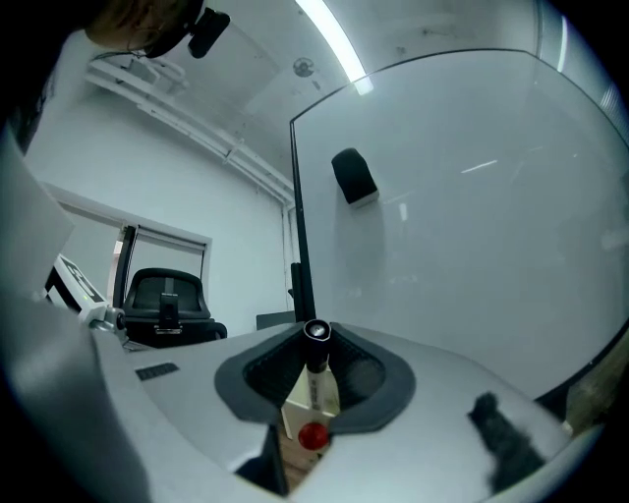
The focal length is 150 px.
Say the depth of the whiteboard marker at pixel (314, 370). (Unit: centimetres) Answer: 9.7
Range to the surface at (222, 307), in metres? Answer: 1.282
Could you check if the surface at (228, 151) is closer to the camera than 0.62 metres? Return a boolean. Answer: false
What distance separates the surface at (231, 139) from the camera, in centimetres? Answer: 135.9
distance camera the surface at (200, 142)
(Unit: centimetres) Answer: 123.9
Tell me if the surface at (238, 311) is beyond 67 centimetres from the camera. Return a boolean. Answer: true
